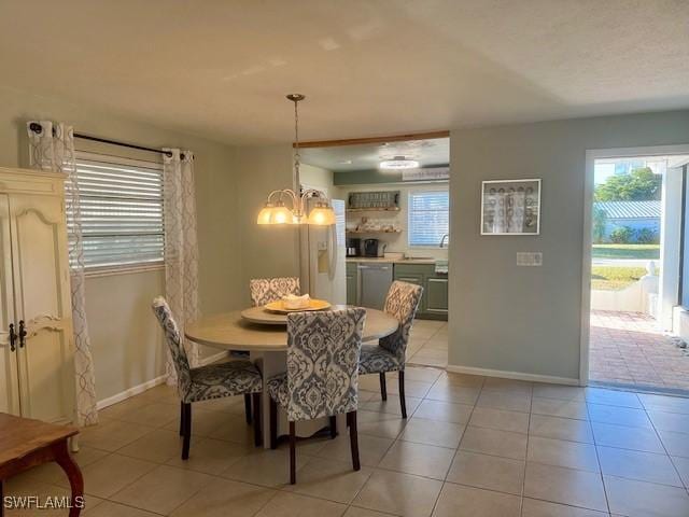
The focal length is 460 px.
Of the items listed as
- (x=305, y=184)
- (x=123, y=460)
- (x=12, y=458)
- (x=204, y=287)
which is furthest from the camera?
(x=305, y=184)

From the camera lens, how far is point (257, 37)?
86.4 inches

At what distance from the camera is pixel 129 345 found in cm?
394

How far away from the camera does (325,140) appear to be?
4.85 meters

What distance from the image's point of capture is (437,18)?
201cm

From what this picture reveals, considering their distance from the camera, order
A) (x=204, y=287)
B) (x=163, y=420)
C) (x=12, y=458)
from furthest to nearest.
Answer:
(x=204, y=287)
(x=163, y=420)
(x=12, y=458)

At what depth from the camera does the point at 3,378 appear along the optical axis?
254 cm

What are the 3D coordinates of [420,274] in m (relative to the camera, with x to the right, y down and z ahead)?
(1.12, 0.23, 6.86)

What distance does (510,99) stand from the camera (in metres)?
3.31

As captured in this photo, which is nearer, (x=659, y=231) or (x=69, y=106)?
(x=69, y=106)

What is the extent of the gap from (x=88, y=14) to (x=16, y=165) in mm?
1558

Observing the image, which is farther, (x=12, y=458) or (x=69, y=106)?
(x=69, y=106)

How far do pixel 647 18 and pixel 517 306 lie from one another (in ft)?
8.76

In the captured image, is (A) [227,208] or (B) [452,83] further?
(A) [227,208]

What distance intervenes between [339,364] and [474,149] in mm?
2624

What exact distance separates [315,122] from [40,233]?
7.40ft

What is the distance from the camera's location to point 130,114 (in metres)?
3.65

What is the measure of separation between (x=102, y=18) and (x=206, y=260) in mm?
2989

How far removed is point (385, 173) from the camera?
7.38m

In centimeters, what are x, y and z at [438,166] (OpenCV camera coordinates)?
(141, -137, 693)

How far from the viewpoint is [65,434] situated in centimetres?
182

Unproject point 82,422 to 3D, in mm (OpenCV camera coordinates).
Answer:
(-1886, 1181, 3338)

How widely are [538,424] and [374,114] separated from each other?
8.67 ft
